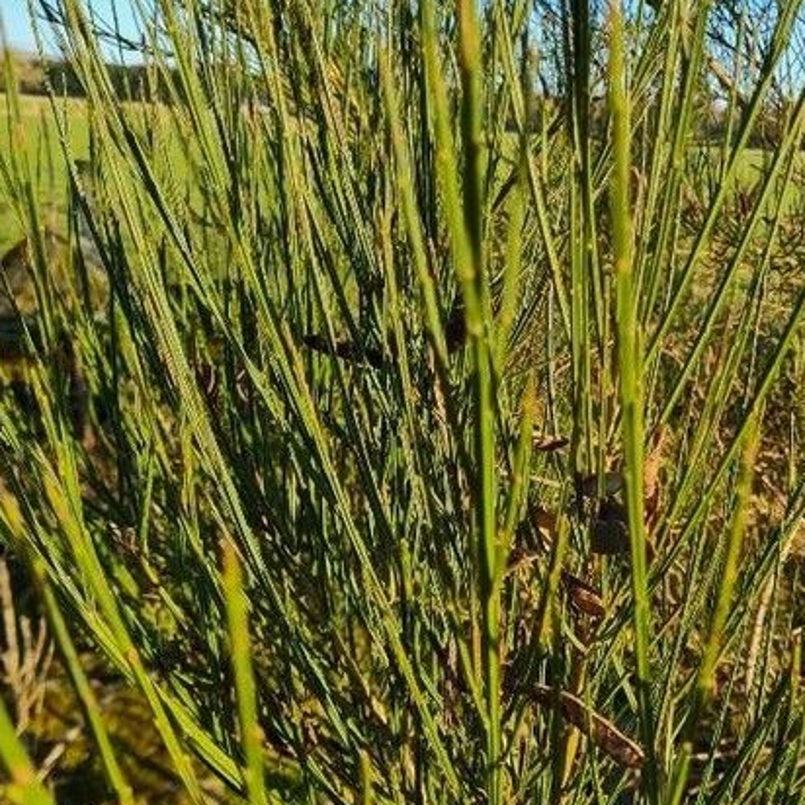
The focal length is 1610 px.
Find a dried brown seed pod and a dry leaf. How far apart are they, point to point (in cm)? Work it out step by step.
Dried brown seed pod: pixel (344, 350), depth ≈ 73.5 cm
Dry leaf: pixel (593, 727), depth ≈ 65.0 cm
Gap across the image ≈ 19.2 cm
Depth gap = 73.5 - 65.0 = 8.5 cm
Straight-line distance = √(gap across the image² + depth gap²) = √(19.2² + 8.5²) = 21.0 cm
